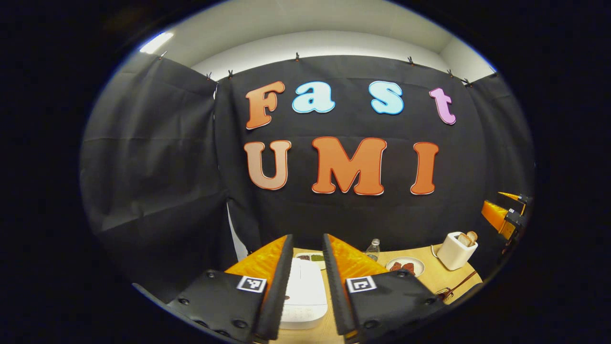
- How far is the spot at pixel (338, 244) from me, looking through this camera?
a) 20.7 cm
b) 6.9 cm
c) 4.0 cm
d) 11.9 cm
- d
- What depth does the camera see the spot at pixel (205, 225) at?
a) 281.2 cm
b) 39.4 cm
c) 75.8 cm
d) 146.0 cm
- c
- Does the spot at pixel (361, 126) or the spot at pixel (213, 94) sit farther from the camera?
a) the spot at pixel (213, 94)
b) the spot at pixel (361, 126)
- a
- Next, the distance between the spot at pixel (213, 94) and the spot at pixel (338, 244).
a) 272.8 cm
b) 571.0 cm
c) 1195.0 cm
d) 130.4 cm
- d
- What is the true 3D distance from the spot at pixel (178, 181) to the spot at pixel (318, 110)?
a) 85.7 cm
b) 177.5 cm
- a
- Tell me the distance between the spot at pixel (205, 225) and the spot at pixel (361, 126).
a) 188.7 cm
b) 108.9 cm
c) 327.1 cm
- b
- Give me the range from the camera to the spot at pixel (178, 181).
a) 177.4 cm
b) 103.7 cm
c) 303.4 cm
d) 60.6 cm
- d
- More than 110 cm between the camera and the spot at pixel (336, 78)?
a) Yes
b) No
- b
